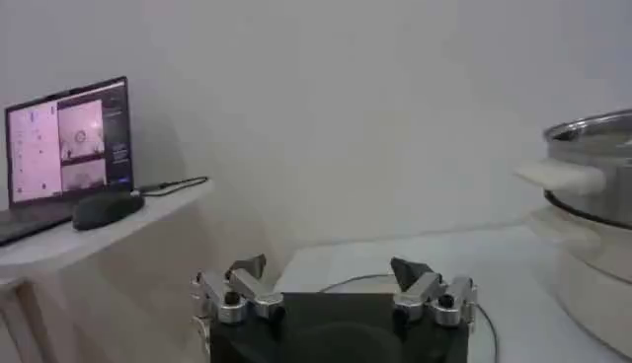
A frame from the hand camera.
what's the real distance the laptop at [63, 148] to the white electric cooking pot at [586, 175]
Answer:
91.7 cm
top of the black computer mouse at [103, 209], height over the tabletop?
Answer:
25.0 cm
